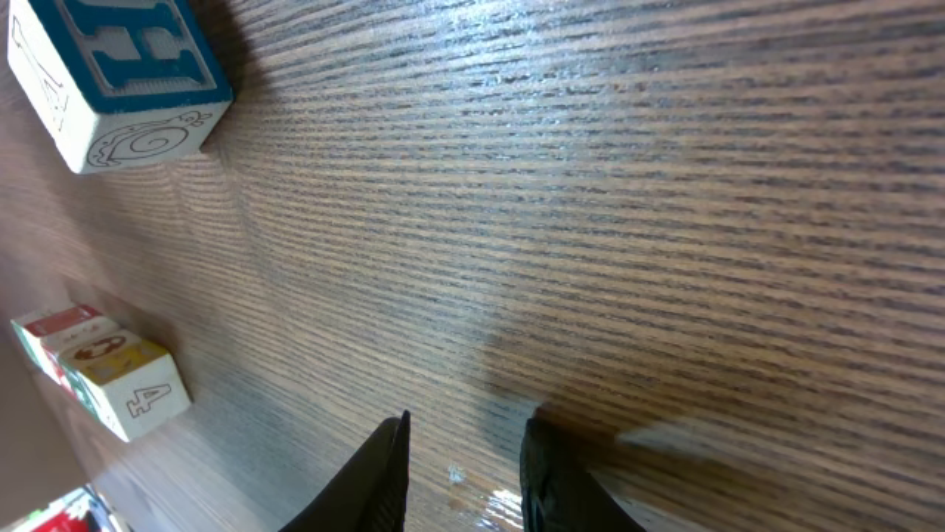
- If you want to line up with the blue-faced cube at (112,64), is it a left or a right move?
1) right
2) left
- 2
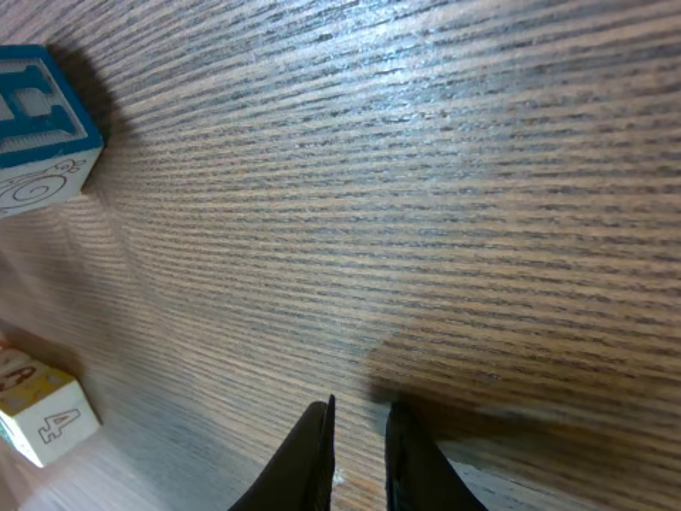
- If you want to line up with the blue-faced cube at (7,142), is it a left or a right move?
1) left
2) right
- 1
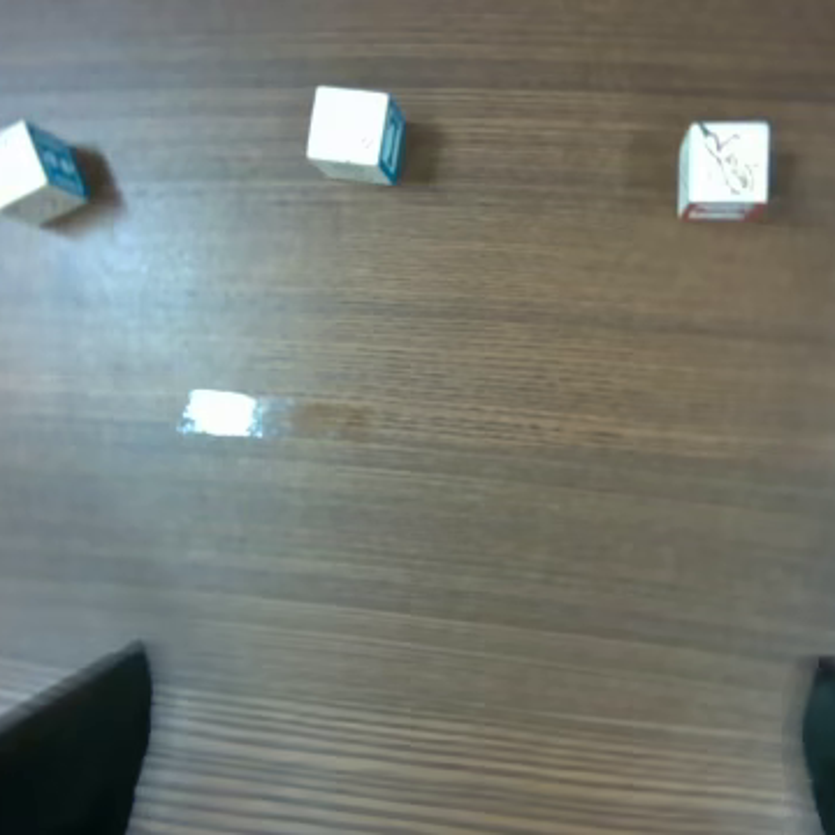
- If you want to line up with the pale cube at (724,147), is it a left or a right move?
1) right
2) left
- 1
